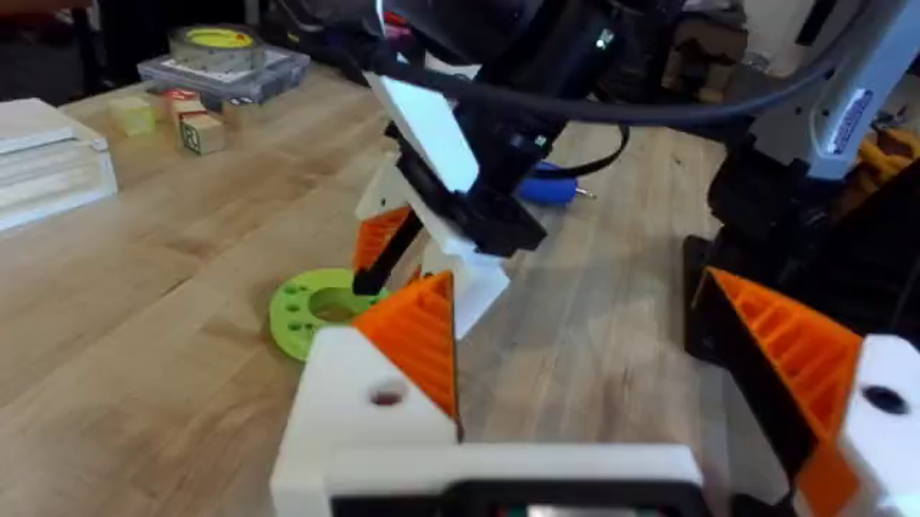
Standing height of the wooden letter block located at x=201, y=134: 3.1 cm
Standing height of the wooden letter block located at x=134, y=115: 2.8 cm
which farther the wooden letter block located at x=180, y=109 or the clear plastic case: The clear plastic case
